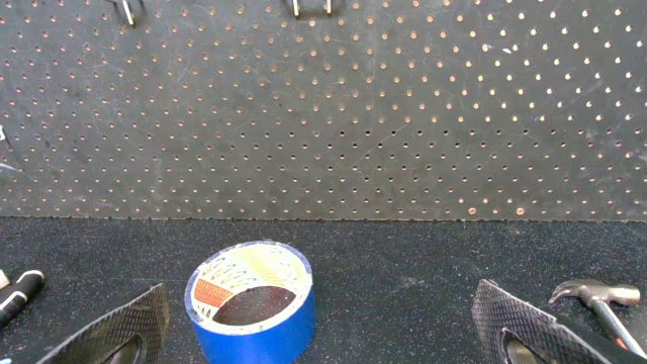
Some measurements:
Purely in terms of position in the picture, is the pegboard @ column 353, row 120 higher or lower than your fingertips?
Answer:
higher
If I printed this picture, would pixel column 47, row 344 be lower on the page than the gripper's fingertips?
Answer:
yes
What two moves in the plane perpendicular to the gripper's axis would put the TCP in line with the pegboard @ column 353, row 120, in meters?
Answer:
0.026 to the right; 0.025 down
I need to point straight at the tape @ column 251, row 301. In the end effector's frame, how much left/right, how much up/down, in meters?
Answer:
0.064 to the left; 0.150 down
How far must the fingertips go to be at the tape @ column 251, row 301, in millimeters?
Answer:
208
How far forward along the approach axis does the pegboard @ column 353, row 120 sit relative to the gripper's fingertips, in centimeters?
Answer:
24.4
